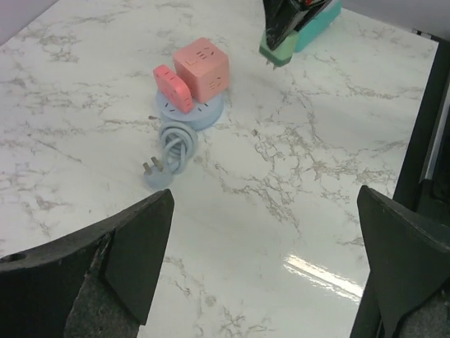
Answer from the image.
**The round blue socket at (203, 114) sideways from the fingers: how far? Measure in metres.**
Left 0.094m

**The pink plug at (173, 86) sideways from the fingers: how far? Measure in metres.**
Left 0.125m

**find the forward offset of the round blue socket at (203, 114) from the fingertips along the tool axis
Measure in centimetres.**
Roughly 27.5cm

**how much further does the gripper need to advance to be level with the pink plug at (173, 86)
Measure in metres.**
Roughly 0.266m

